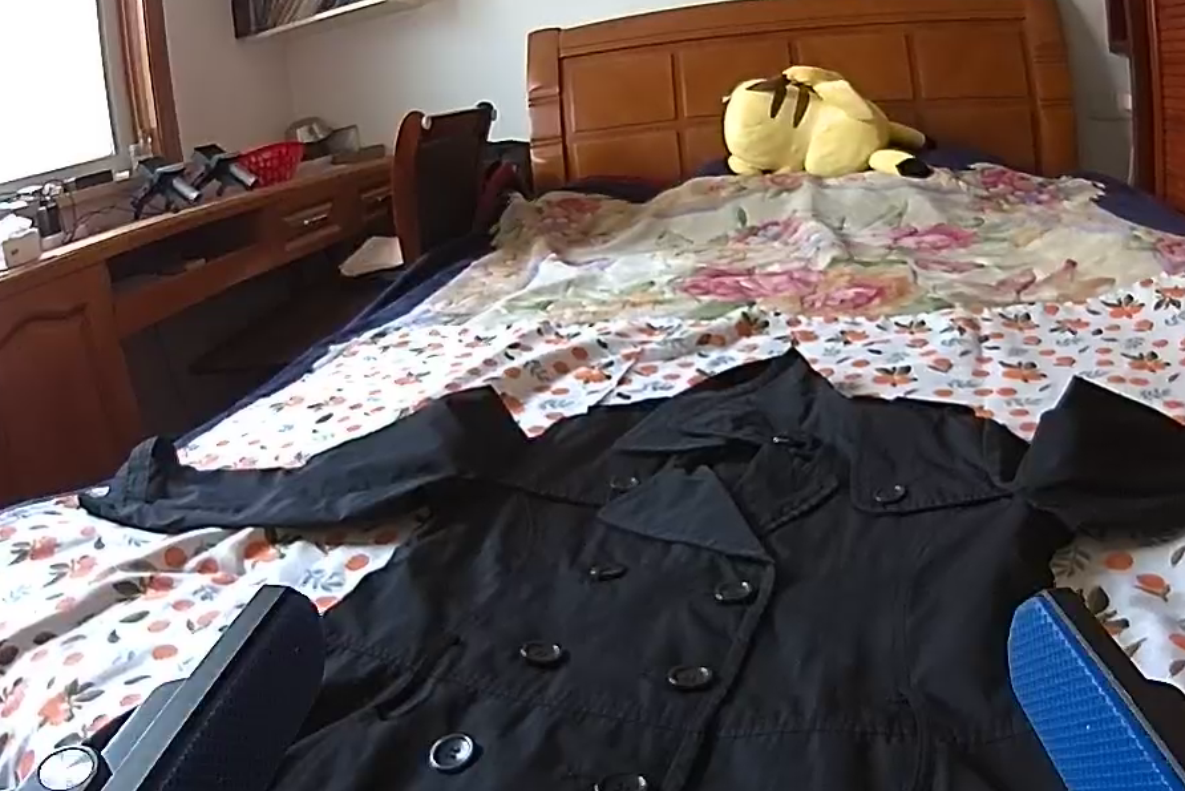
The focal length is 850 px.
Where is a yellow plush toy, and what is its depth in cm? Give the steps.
Location: (793, 122)
Edges: (724, 120), (890, 120)
Span in pixels = 890 − 724 = 166 px
Real span ≈ 36.1 cm
Depth = focal length × real span ÷ span in pixels = 850 × 36.1 ÷ 166 = 184.8 cm
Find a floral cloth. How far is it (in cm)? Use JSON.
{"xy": [949, 309], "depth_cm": 91.0}
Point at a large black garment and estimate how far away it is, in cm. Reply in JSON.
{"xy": [668, 770], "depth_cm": 30.3}
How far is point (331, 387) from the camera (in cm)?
90.1
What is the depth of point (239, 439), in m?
0.766
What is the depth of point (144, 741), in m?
0.074
